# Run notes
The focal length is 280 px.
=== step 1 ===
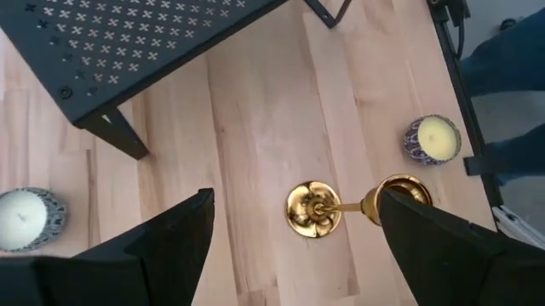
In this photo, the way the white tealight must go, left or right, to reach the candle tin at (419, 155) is right.
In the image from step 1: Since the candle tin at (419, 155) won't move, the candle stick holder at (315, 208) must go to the right in the image to meet it.
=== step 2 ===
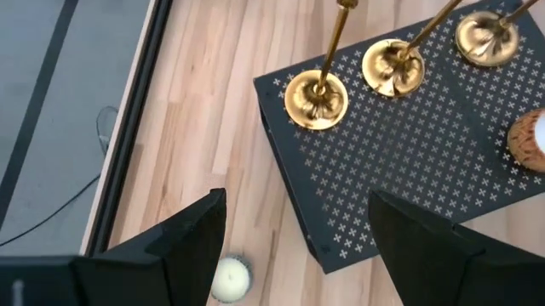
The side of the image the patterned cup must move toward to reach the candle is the left.
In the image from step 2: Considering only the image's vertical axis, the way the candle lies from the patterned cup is down.
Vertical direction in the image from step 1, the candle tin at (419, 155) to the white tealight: down.
